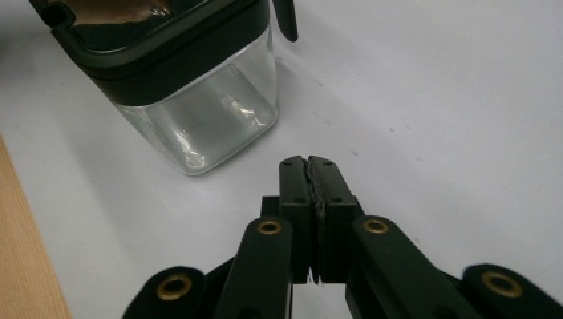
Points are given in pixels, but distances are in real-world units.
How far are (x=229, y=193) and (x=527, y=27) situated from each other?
0.232 metres

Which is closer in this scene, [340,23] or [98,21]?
[98,21]

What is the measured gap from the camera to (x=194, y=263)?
0.141 meters

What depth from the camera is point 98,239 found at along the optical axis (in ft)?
0.491

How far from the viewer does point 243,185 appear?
0.159 m

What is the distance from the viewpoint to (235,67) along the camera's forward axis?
0.121m

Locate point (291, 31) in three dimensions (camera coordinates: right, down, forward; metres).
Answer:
(0.006, -0.077, 0.173)

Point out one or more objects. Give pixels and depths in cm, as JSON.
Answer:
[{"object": "jar", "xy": [201, 108], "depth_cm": 12.4}]

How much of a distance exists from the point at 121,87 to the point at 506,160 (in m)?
0.187

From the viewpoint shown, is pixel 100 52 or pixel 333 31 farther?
pixel 333 31

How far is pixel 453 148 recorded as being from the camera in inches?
6.34

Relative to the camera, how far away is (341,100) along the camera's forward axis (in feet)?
0.592

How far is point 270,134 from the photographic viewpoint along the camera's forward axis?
0.564ft

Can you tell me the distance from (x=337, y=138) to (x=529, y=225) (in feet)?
0.337

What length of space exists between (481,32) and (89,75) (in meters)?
0.236

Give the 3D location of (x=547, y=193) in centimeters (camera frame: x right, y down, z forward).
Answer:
(13.6, 1.8, 14.7)

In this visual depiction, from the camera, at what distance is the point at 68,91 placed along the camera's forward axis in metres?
0.199

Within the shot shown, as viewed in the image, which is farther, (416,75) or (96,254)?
(416,75)
